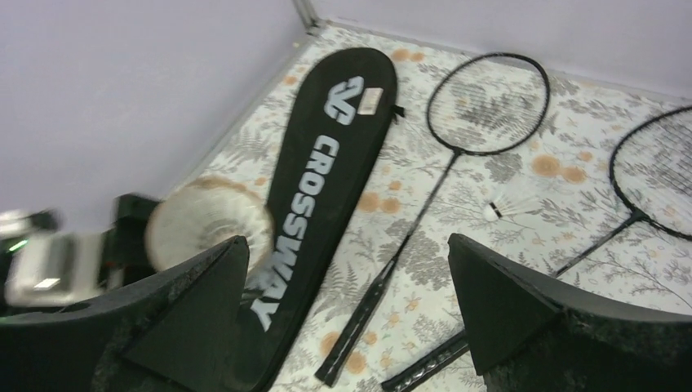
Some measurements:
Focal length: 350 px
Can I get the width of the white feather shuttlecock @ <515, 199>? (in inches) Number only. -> 3
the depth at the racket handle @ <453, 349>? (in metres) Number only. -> 0.45
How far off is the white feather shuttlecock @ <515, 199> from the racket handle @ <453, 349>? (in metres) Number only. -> 0.24
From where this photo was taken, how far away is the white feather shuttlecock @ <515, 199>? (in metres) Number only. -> 0.54
